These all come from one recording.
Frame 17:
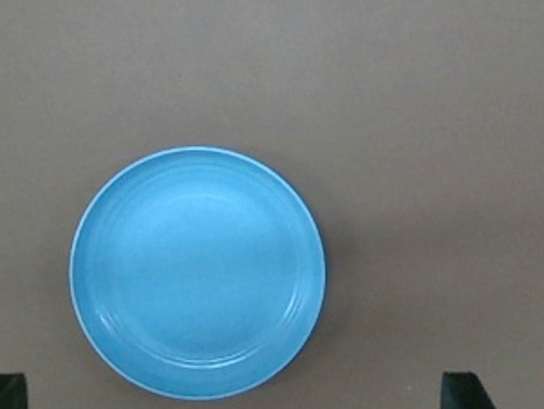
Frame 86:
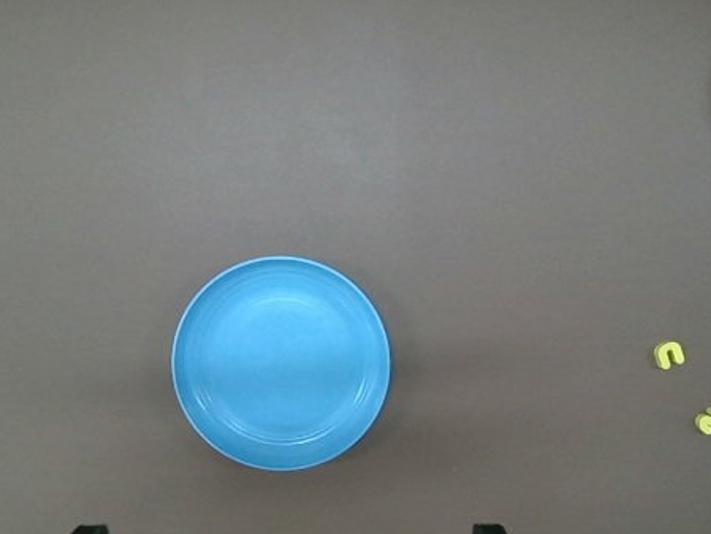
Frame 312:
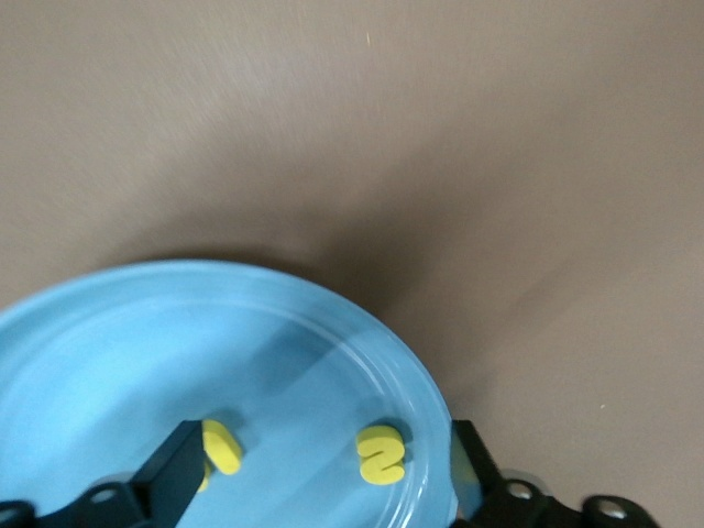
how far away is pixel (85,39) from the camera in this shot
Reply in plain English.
Somewhere near 13.6 centimeters.
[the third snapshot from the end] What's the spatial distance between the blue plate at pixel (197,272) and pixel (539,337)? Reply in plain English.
I'd say 28.4 centimeters.
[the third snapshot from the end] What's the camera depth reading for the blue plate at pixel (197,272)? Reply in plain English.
Around 57.3 centimeters.
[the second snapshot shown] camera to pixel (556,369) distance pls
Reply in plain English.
Roughly 59.0 centimeters from the viewpoint.
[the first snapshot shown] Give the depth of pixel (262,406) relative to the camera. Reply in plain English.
59.3 centimeters from the camera.
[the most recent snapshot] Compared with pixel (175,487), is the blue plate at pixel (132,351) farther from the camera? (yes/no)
yes
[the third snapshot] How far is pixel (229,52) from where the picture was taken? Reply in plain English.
Roughly 14.4 centimeters.
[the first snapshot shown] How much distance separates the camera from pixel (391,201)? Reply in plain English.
Maybe 57.0 centimeters.
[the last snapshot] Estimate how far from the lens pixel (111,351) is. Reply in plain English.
It's 15.6 centimeters away.
